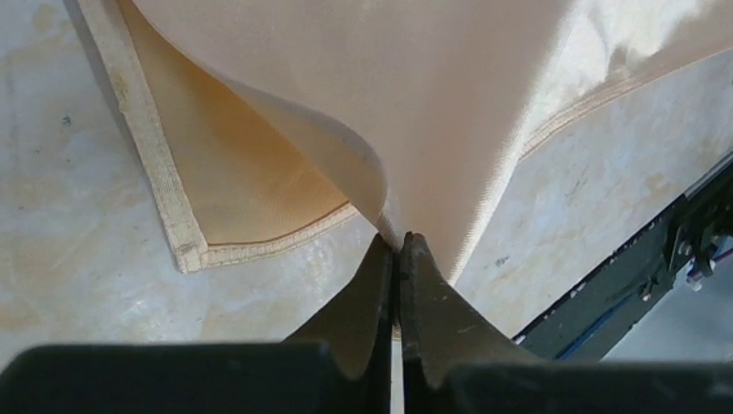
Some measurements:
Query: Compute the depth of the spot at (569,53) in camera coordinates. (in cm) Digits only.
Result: 25.7
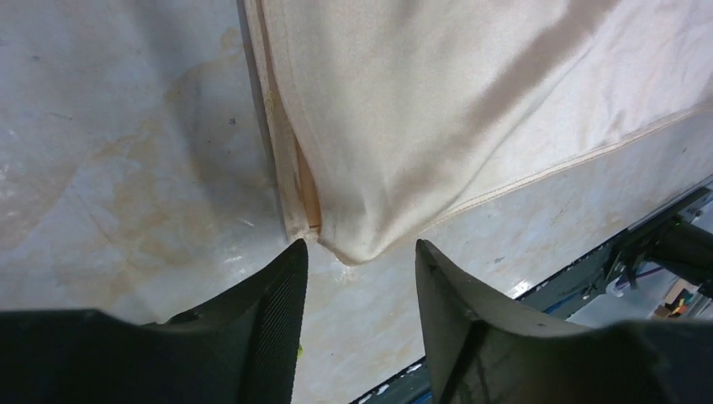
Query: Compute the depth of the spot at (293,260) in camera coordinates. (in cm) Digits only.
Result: 11.8
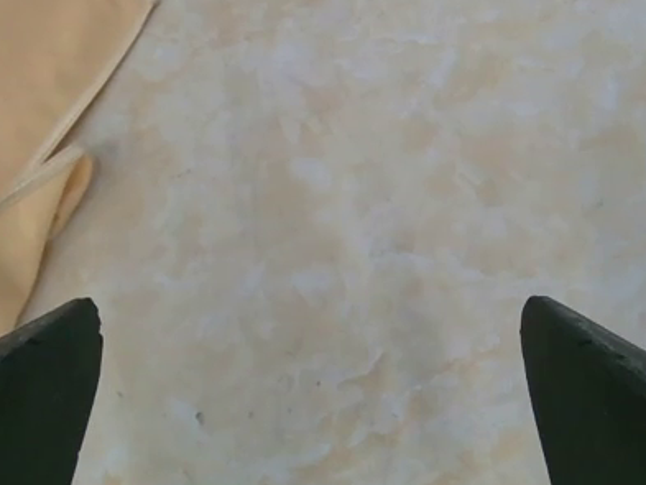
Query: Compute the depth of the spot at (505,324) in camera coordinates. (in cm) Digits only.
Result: 32.6
